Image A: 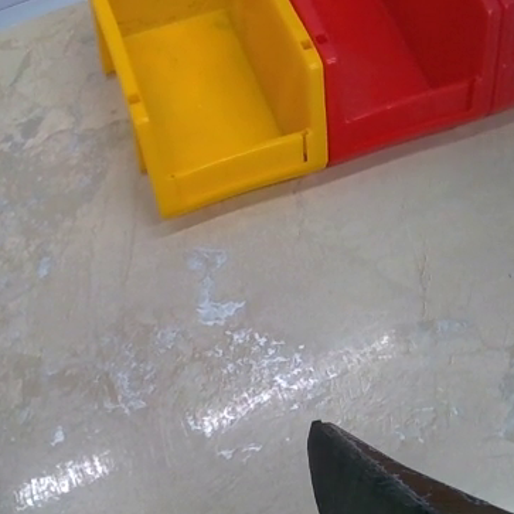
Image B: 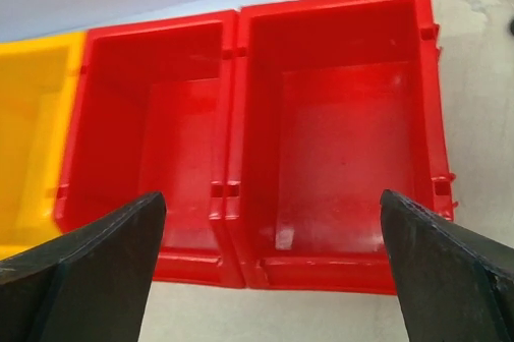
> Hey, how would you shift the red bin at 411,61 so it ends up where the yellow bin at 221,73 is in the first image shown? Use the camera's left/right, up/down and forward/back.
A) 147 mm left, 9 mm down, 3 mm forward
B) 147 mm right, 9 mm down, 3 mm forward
A)
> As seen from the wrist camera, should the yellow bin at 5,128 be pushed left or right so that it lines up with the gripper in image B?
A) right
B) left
A)
